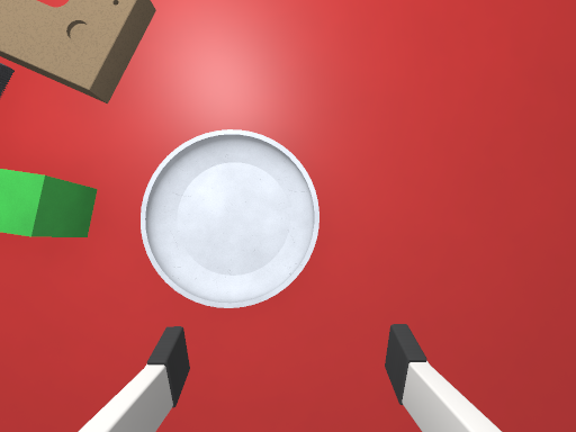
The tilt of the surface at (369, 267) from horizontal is 0 degrees.
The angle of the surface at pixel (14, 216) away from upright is 90 degrees.
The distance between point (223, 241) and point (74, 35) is 21.4 cm.
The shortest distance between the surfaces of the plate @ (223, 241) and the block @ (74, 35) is 8.3 cm.
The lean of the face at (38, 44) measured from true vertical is 90 degrees.
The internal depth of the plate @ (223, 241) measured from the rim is 1.6 cm.
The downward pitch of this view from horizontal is 85 degrees.
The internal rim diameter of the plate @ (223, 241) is 13.6 cm.
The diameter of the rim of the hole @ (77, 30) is 1.8 cm.
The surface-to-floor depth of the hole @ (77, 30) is 0.4 cm.
